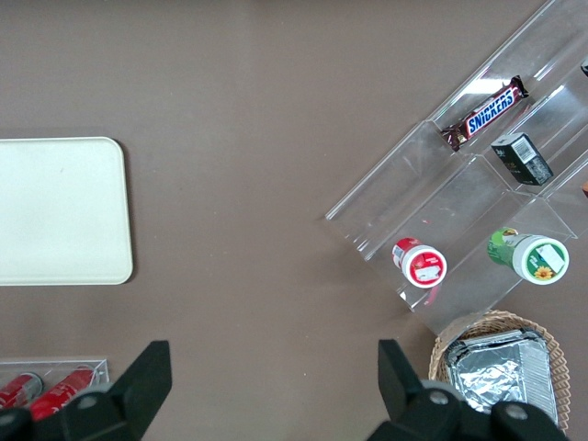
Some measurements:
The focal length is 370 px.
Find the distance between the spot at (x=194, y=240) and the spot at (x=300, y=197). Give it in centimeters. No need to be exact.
20
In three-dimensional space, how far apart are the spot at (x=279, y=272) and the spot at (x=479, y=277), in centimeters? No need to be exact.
33
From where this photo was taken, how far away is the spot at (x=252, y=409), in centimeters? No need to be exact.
68
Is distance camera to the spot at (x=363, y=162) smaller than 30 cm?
no
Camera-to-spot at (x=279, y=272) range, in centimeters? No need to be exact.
64
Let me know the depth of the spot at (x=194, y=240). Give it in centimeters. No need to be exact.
63
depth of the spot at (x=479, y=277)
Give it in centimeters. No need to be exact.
59
